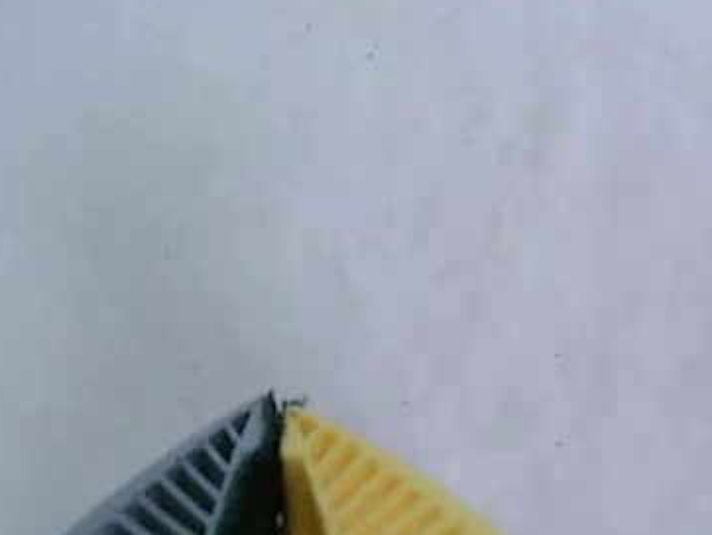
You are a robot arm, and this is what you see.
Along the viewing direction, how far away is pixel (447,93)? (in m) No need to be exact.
Approx. 0.20 metres
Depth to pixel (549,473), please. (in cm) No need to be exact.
Approx. 16 centimetres
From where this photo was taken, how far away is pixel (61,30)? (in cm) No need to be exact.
Approx. 24 centimetres
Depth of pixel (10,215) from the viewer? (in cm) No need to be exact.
Approx. 22 centimetres
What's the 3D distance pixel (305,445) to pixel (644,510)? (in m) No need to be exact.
Approx. 0.07 metres
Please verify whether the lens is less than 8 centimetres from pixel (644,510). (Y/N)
N
